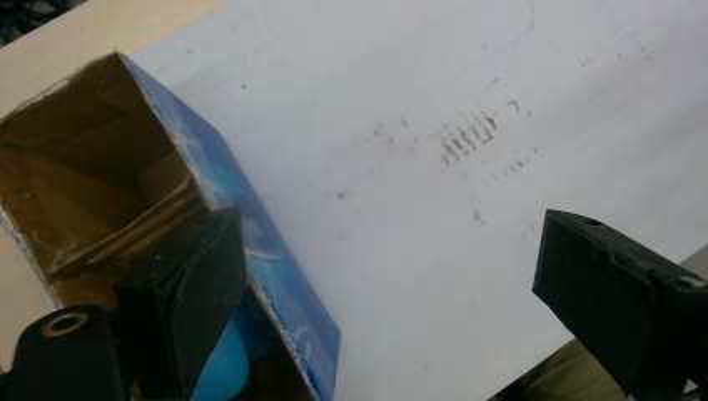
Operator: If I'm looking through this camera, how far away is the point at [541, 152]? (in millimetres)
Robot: approx. 392 millimetres
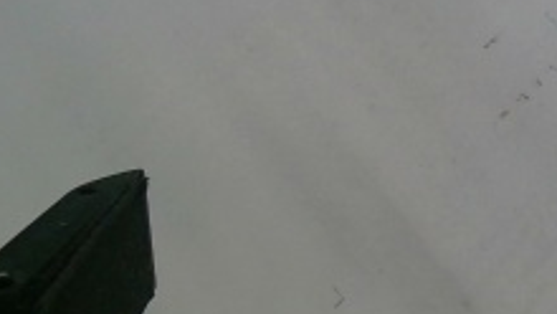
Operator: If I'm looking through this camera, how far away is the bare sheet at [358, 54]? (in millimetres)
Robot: approx. 240 millimetres
